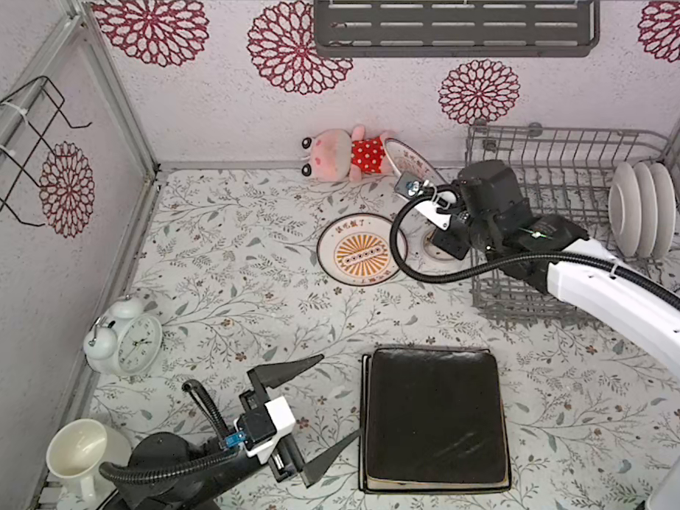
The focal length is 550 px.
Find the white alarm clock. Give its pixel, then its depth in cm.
(128, 340), 87.2 cm
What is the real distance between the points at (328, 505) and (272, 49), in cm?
80.0
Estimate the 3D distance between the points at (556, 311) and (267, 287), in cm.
53.6
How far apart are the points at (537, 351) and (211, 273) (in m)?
0.622
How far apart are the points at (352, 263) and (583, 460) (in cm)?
51.4
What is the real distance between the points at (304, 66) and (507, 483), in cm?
81.8
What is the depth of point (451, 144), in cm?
121.3
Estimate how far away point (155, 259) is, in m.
1.080
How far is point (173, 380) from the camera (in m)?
0.915
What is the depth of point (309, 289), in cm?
103.7
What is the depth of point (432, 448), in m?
0.801
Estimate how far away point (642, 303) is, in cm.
51.8
